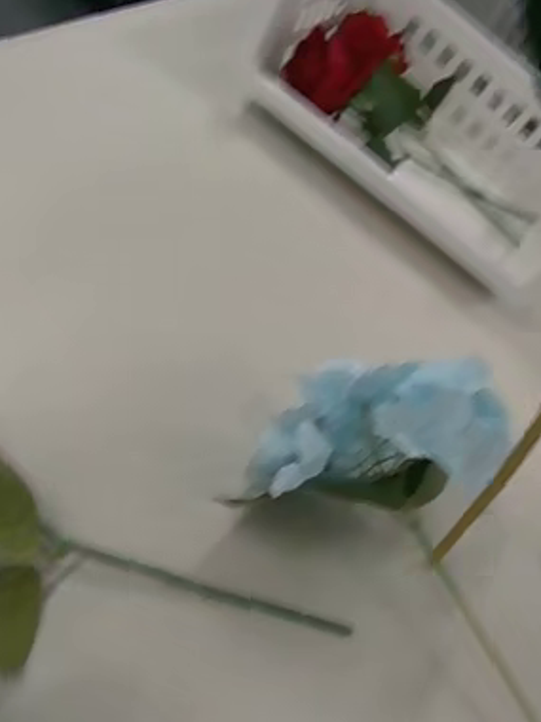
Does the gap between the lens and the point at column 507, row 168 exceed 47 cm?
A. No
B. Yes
B
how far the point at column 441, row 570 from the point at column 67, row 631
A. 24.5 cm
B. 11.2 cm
A
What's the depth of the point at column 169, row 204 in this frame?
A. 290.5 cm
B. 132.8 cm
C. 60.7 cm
C
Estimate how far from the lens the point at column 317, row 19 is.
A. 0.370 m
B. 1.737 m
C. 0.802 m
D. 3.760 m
C
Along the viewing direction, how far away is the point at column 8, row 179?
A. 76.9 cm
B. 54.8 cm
B
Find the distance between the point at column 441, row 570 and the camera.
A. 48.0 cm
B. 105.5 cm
A
